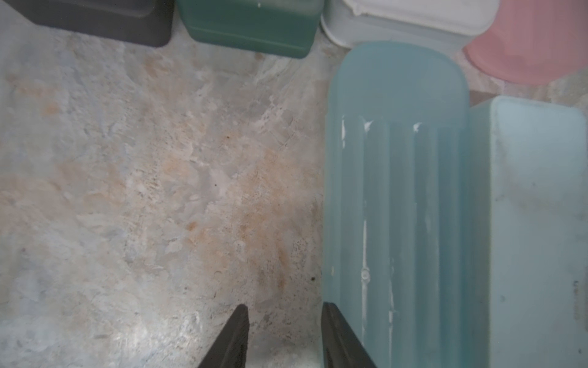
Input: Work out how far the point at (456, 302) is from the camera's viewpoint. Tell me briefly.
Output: Roughly 11.8 centimeters.
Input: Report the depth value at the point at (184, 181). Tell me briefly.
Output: The camera is 10.8 centimeters from the point at (184, 181).
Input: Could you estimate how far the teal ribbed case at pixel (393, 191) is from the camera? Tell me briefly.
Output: The teal ribbed case at pixel (393, 191) sits about 11.6 centimeters away.
